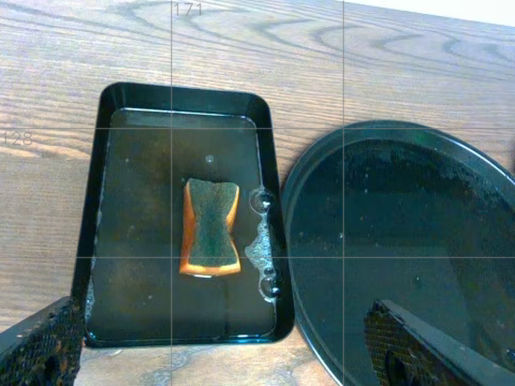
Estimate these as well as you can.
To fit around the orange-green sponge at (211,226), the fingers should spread 4.8 centimeters.
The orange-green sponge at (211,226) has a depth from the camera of 33.2 centimeters.
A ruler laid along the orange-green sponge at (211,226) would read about 9.3 centimeters.
